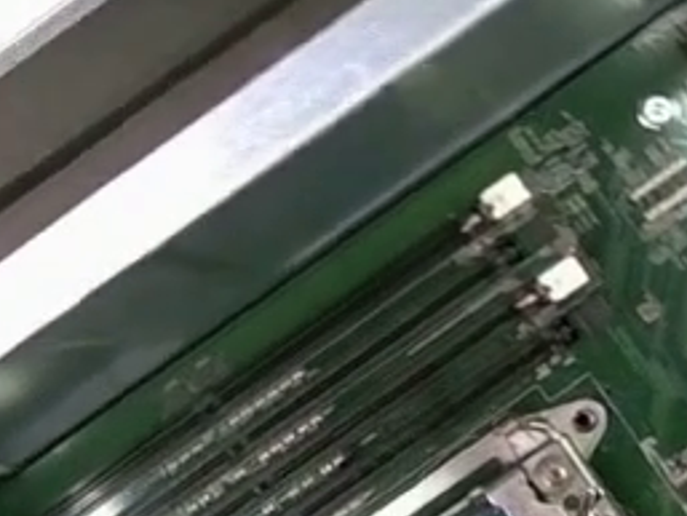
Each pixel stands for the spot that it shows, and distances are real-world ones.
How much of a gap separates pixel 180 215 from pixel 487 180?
0.154 metres

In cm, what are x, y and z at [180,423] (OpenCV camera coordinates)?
(-3.5, 3.6, 23.3)

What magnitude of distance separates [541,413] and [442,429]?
0.022 m

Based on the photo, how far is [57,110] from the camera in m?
0.087

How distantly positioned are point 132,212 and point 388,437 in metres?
0.152

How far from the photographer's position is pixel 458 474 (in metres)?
0.228

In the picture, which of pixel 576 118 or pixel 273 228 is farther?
pixel 576 118

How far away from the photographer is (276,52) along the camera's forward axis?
0.087 metres

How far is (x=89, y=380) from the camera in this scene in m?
0.228

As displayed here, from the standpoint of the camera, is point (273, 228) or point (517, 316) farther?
point (517, 316)

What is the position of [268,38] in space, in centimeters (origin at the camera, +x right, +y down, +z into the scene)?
(-0.6, -1.7, 8.7)

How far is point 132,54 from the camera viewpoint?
0.087 meters

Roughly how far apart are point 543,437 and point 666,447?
0.091 ft

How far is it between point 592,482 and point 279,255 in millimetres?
83

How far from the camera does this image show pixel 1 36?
26.9 cm

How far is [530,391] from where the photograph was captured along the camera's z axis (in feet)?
0.755

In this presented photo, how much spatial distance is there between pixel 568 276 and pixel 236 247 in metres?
0.072

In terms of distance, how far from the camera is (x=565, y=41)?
0.670ft

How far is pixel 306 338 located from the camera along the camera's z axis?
232 millimetres

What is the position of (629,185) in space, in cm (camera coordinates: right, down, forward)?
(6.3, -1.6, 23.2)
